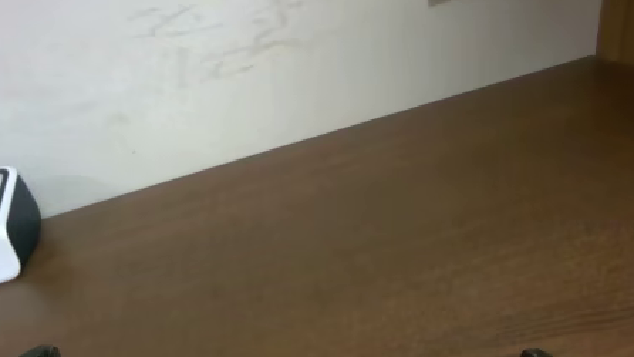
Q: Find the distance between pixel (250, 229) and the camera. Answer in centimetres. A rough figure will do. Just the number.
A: 46
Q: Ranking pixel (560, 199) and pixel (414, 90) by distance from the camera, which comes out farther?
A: pixel (414, 90)
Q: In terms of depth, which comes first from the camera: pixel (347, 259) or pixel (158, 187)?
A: pixel (347, 259)
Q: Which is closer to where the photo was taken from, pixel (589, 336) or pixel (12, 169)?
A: pixel (589, 336)
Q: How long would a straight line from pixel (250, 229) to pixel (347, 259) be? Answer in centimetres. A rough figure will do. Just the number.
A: 12
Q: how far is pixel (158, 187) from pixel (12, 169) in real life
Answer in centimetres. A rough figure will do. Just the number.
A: 17
